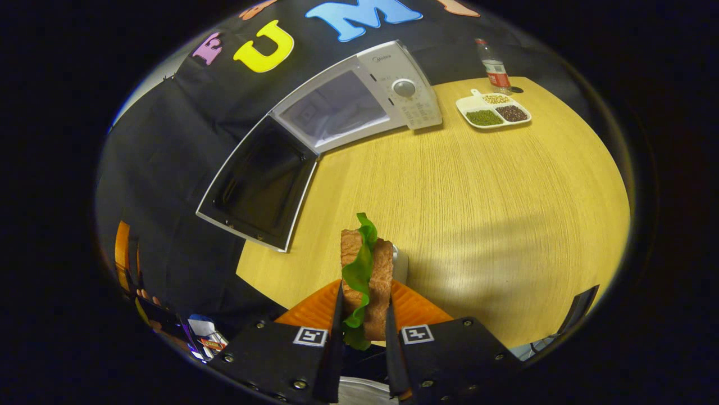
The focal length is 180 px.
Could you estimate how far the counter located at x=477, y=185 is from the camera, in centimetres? Roughly 24.0 cm.
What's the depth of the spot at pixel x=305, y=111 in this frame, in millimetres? Roughly 428 mm from the viewpoint.
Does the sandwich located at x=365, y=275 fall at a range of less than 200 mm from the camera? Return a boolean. true
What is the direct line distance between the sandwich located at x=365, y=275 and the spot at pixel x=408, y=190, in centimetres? About 23.5 cm apart.
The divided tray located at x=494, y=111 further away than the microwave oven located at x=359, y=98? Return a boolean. false
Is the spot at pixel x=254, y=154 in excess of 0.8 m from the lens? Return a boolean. false
